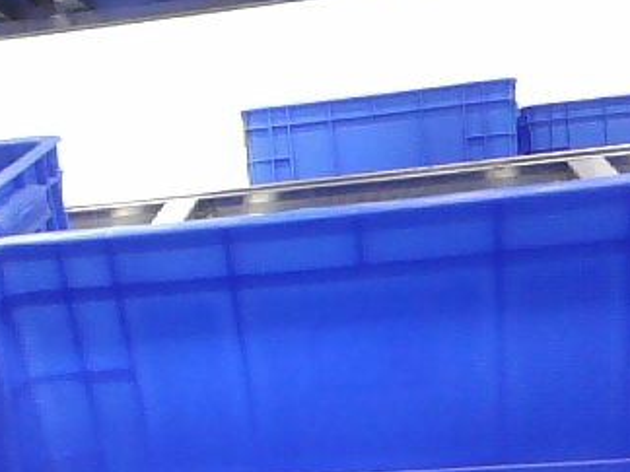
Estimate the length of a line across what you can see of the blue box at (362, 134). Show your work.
True span ≈ 41.6 cm
Edges: (248, 149), (516, 116)
Span in the image = √((516 − 248)² + (149 − 116)²) = 270 px
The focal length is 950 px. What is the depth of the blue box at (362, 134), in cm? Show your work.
Distance = focal length × true span / span in the image = 950 × 41.6 / 270 = 146.4 cm
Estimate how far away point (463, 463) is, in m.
0.539
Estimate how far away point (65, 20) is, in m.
2.160
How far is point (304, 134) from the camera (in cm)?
151.1
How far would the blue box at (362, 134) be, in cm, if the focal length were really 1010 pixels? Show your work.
Distance = focal length × true span / span in the image = 1010 × 41.6 / 270 = 155.6 cm
